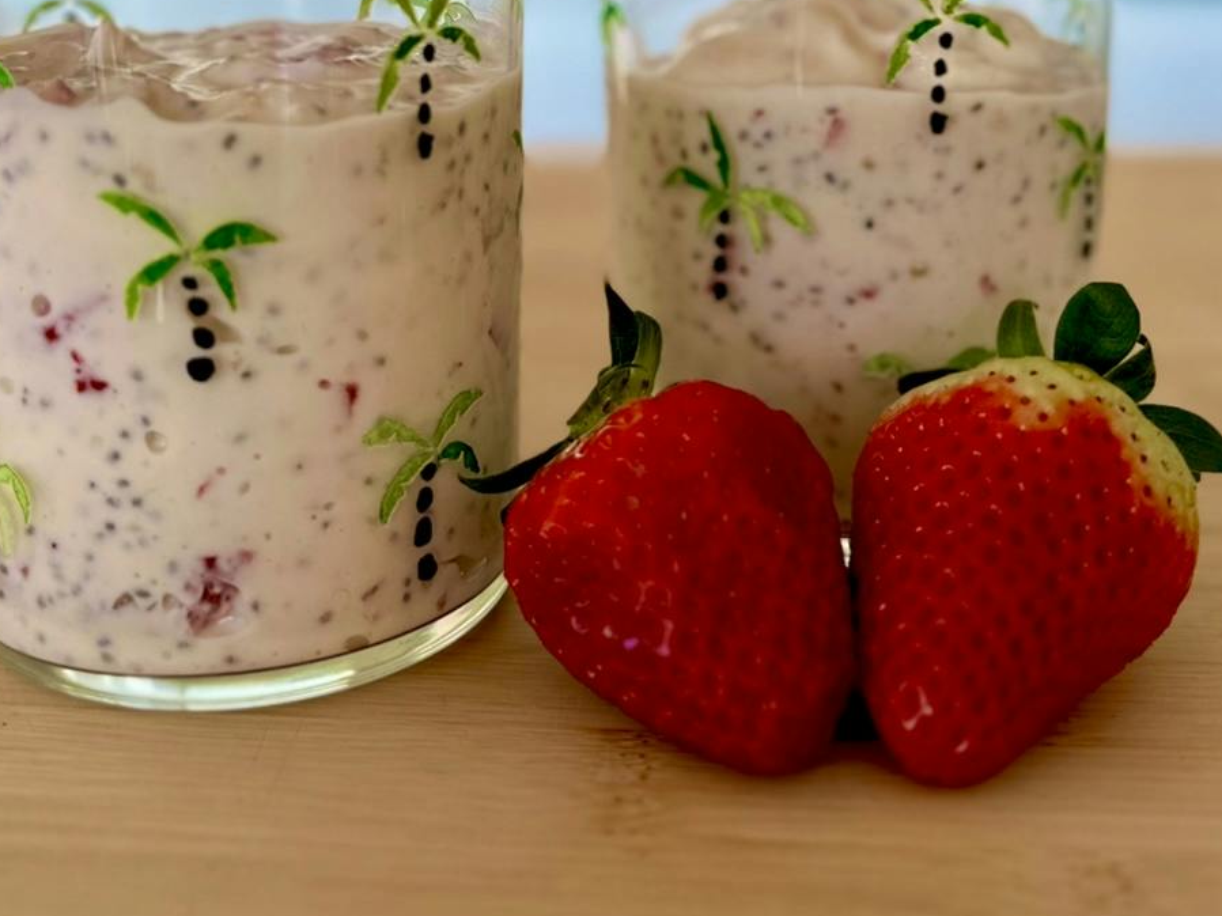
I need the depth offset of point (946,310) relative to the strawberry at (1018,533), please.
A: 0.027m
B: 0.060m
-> B
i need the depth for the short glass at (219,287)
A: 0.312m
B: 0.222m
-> A
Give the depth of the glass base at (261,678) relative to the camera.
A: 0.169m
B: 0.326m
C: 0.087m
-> B
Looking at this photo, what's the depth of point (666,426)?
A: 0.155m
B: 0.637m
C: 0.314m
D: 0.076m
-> C
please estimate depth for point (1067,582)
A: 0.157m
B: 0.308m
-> B
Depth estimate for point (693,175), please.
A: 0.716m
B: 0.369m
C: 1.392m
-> B
